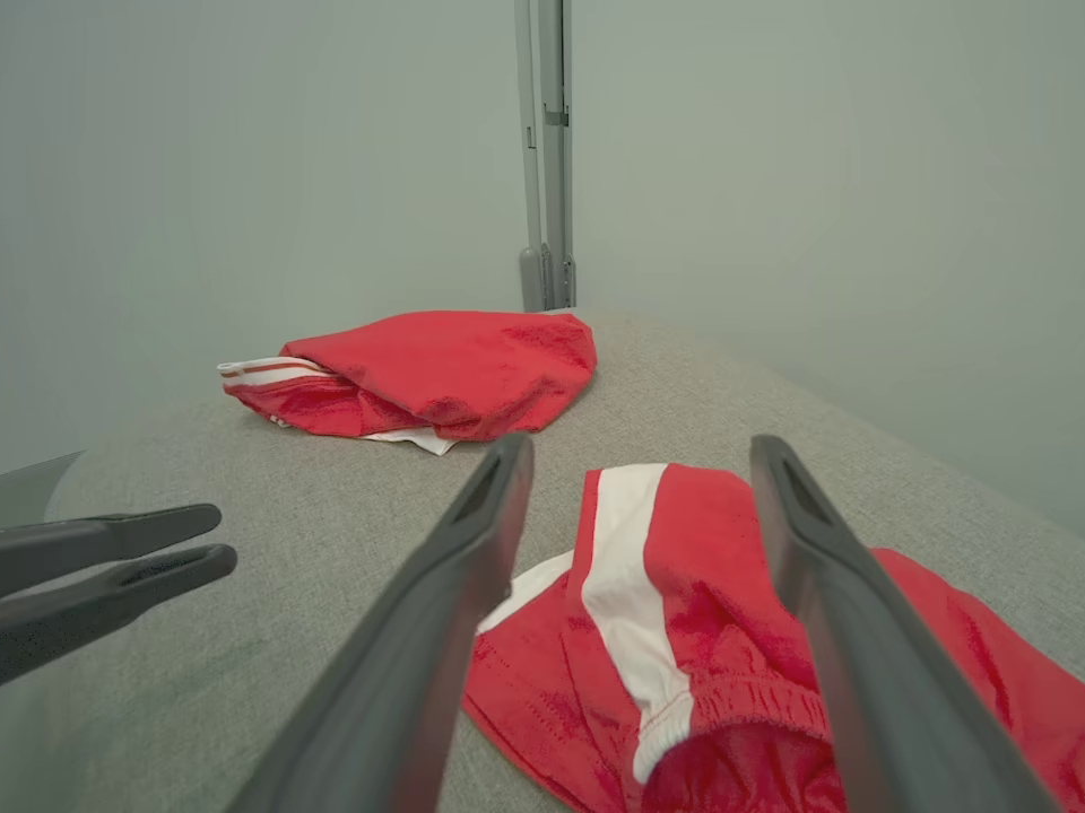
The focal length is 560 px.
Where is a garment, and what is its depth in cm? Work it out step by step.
Pixel: (434, 379)
Edges: (223, 382), (588, 382)
Apparent span = 588 − 223 = 365 px
Physical span ≈ 23.7 cm
Depth = focal length × physical span / apparent span = 560 × 23.7 / 365 = 36.4 cm
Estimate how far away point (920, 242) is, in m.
0.582
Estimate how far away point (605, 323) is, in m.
0.538
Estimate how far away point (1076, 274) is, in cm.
48.6
